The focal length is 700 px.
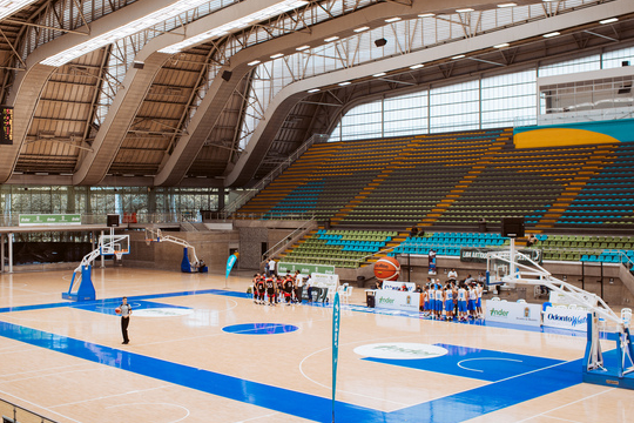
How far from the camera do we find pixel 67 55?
3610 cm

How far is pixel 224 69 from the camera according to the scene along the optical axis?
4426 cm

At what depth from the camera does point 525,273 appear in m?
20.2

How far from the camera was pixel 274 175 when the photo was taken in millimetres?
57676

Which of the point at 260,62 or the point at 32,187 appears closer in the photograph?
the point at 260,62

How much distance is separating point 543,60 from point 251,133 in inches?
874

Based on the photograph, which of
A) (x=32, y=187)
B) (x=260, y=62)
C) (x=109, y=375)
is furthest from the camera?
(x=32, y=187)

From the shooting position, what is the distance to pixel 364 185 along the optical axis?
5018 centimetres

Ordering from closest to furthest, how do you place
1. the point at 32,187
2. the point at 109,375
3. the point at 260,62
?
the point at 109,375, the point at 260,62, the point at 32,187

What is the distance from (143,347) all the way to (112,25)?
54.5 ft

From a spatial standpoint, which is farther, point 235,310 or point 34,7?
point 34,7

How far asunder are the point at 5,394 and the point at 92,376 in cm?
237

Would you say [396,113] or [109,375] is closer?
[109,375]

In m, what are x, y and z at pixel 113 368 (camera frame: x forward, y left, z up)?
(18.58, 5.43, -4.17)

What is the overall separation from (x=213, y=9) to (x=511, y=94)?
2125cm

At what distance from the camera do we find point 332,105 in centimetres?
5692

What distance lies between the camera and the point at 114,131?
45866mm

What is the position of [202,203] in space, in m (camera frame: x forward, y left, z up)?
(58.69, 9.65, 0.65)

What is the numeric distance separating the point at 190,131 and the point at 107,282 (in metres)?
13.4

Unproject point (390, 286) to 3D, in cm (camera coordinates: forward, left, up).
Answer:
(3191, -333, -339)

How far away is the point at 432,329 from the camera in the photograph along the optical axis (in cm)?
2533

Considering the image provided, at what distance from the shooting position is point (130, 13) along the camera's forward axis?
30.6 m

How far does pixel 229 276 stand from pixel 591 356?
2995 centimetres
